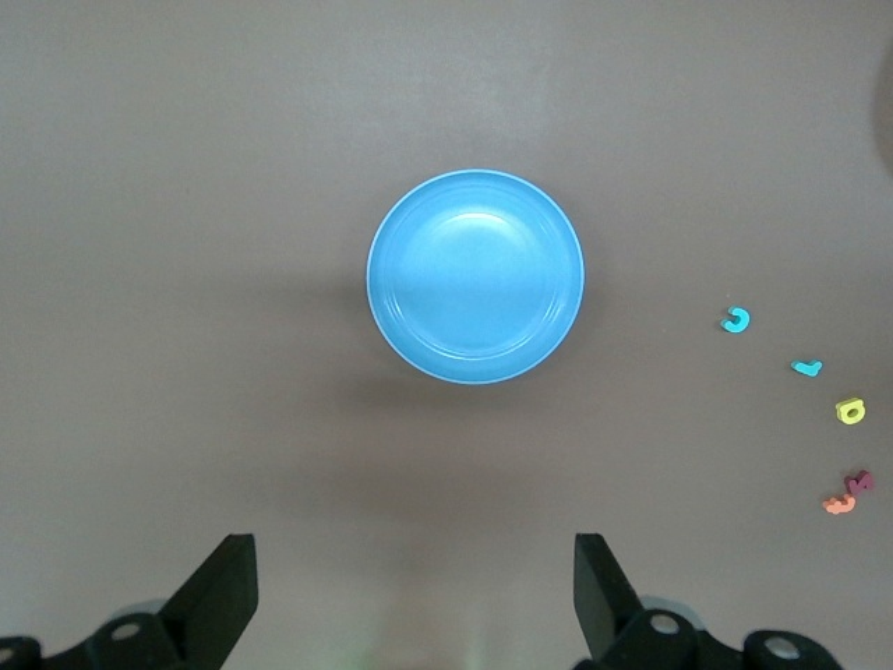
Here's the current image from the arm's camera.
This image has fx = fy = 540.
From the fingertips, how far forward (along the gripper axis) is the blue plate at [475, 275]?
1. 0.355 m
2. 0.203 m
1. 0.355 m
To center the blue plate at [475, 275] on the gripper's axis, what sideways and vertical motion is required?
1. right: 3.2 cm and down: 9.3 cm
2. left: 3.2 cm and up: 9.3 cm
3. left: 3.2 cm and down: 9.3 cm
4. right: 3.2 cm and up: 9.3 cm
4. right: 3.2 cm and up: 9.3 cm
